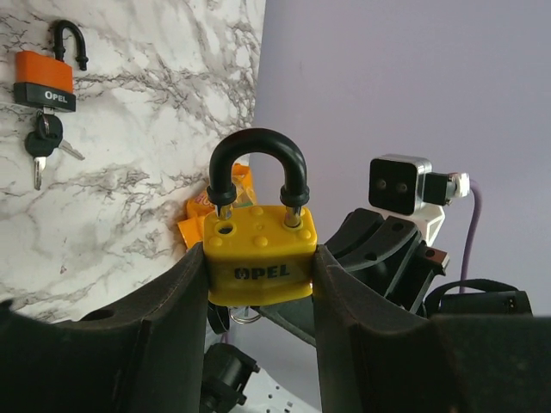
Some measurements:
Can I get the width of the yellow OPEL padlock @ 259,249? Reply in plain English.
I'd say 0.043 meters.

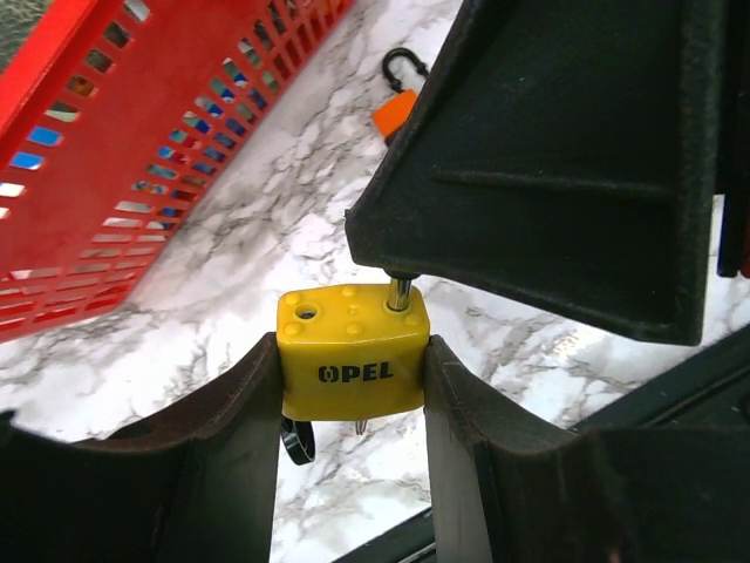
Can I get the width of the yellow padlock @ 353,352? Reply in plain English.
I'd say 0.040 meters.

